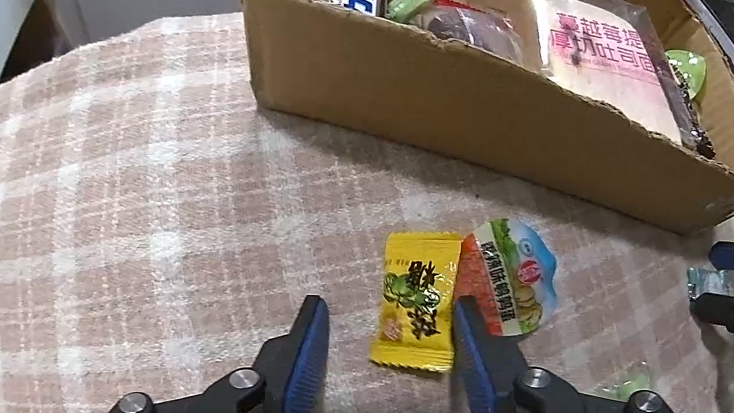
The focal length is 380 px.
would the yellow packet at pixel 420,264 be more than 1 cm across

Yes

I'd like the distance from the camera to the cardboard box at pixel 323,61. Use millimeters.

117 mm

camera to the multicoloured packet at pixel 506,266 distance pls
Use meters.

0.126 m

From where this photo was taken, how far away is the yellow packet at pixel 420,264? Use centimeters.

12.8 cm

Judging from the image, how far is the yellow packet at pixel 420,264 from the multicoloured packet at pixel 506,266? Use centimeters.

3.0 cm

